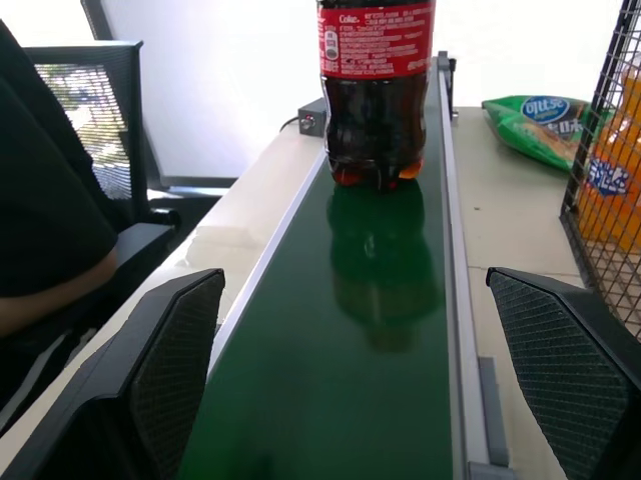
**Can you tell if the bottle @ (377,89) is more than 10 cm away from the camera?**
yes

